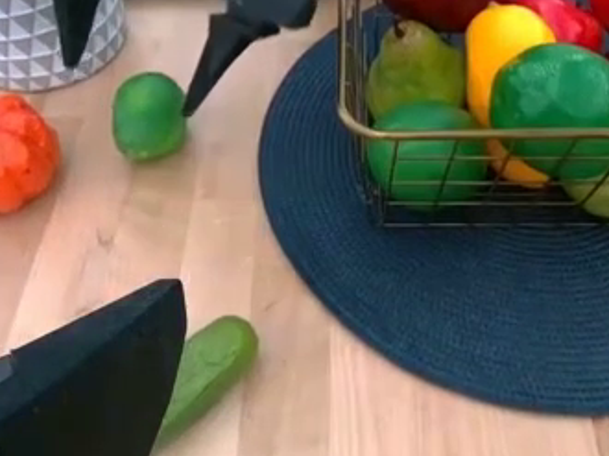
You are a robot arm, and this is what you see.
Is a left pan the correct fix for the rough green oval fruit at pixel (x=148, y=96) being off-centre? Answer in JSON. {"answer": "yes"}
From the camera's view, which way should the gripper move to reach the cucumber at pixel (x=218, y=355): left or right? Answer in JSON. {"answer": "left"}
